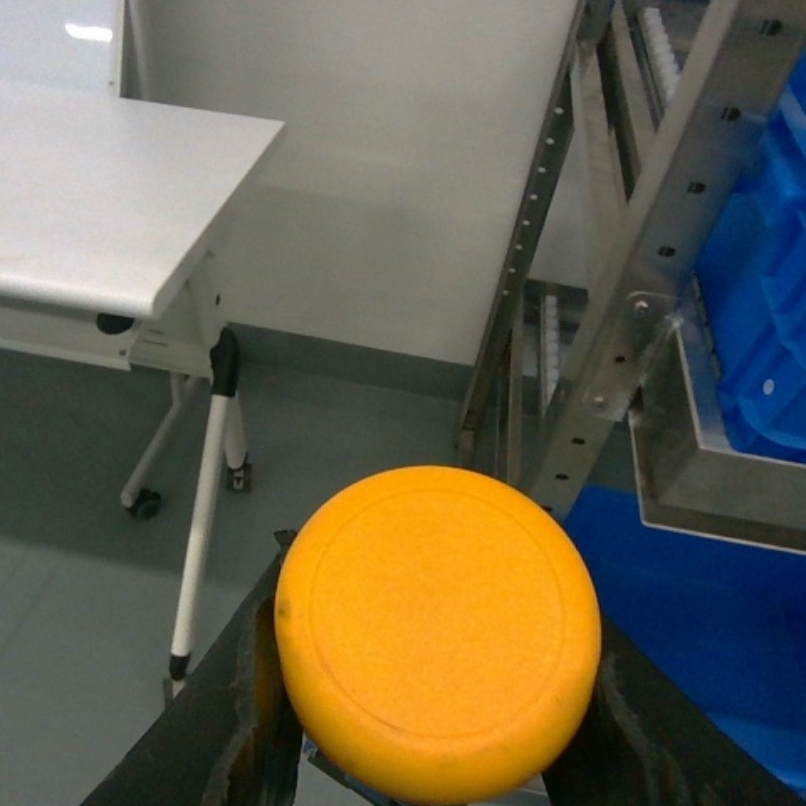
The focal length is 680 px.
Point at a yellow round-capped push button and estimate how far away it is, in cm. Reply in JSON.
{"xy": [437, 617], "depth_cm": 7.1}
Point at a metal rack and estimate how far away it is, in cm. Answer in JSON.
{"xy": [665, 160], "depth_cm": 45.7}
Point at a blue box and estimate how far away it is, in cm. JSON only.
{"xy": [788, 259], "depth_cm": 42.2}
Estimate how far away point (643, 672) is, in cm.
7.1
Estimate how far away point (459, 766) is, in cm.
6.3
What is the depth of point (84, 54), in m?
0.944
